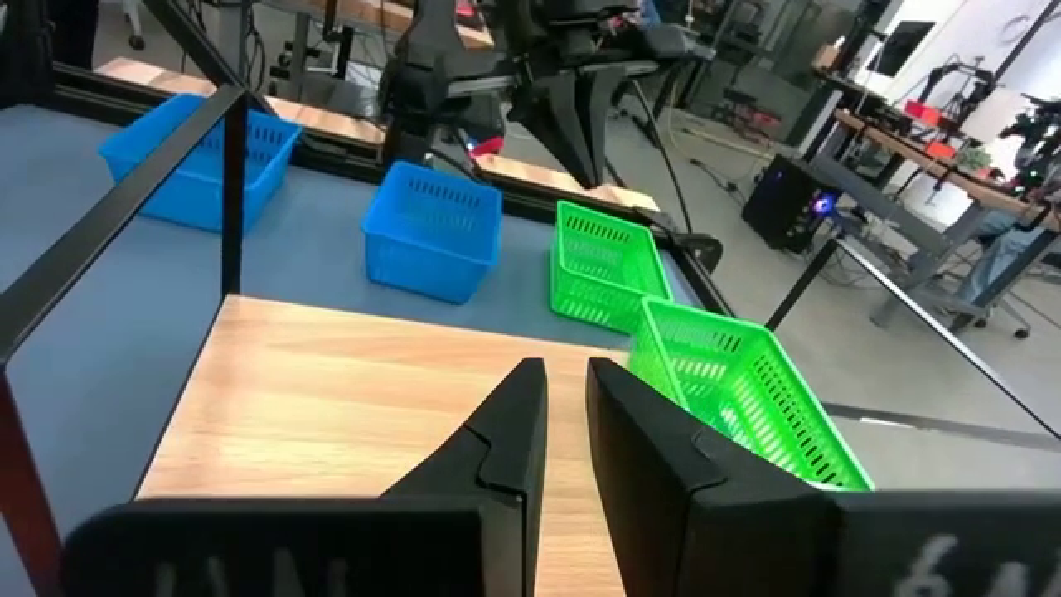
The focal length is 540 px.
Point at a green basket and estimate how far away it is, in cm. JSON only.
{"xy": [708, 357], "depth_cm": 40.9}
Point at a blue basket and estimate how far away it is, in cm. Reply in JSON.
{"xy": [433, 218], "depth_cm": 63.6}
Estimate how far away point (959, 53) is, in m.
3.541
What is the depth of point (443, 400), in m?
0.340
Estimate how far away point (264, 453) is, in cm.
27.1
